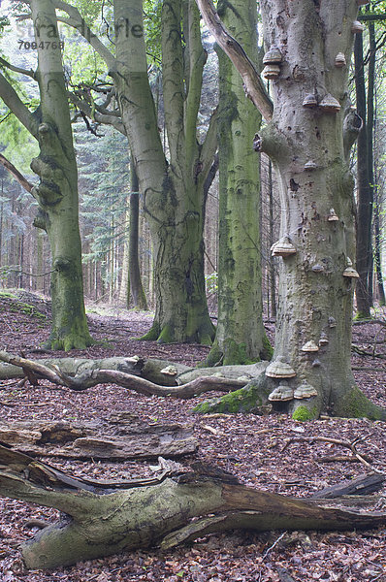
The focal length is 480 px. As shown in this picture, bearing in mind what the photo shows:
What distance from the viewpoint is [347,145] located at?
4402 millimetres

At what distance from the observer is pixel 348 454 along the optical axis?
3.28 metres

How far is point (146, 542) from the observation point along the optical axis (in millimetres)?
2086

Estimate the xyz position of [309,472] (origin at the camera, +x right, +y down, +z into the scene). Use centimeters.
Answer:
(73, 114, 298)

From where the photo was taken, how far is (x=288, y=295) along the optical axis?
4188 mm

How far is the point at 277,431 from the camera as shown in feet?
12.1

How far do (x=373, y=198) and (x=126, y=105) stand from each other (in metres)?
9.96

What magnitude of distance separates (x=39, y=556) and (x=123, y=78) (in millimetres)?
9104

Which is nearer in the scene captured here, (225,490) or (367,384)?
(225,490)

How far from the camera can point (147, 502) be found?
83.7 inches

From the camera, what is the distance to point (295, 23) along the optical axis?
4.12m

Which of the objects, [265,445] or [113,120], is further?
[113,120]

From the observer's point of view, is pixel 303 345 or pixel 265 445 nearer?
pixel 265 445

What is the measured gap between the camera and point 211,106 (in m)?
20.8

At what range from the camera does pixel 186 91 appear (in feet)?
33.5

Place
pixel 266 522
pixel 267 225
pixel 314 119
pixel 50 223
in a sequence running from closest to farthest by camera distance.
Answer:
pixel 266 522 → pixel 314 119 → pixel 50 223 → pixel 267 225

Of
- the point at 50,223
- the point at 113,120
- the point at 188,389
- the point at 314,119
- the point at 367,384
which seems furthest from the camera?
the point at 113,120

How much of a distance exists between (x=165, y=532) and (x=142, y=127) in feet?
27.6

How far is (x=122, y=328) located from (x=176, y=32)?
666cm

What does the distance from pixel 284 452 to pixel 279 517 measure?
3.74 ft

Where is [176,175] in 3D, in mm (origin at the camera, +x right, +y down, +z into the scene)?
(-315, -2279, 9375)

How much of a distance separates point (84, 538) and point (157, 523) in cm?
31

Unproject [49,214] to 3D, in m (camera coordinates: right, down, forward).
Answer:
(-2.52, -1.34, 8.41)
